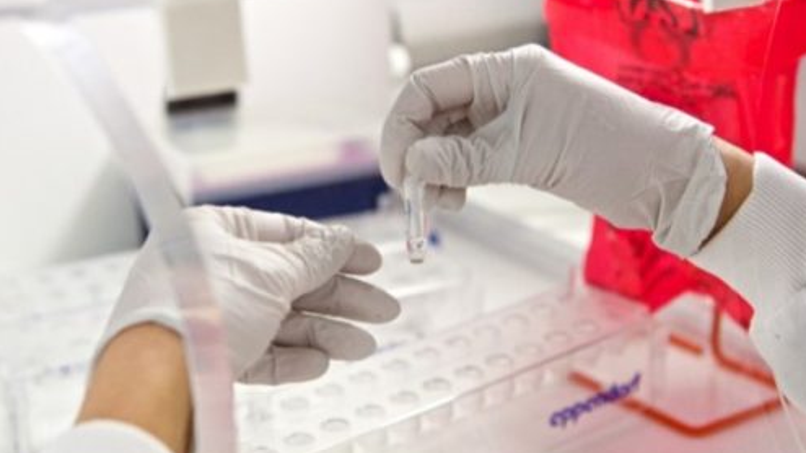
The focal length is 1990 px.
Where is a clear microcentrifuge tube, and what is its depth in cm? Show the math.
Position in the image: (414, 219)
Edge pixels: (411, 176), (417, 263)
Apparent size = √((417 - 411)² + (263 - 176)²) = 87 px
True size ≈ 4.6 cm
Distance = focal length × true size / apparent size = 1990 × 4.6 / 87 = 105.2 cm
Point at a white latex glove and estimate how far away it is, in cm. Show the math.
Position in the image: (554, 144)
Edge pixels: (394, 105), (723, 183)
Apparent size = √((723 - 394)² + (183 - 105)²) = 338 px
True size ≈ 18.0 cm
Distance = focal length × true size / apparent size = 1990 × 18.0 / 338 = 106.0 cm
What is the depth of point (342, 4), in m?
1.232
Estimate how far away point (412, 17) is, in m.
1.234
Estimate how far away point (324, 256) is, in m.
1.047
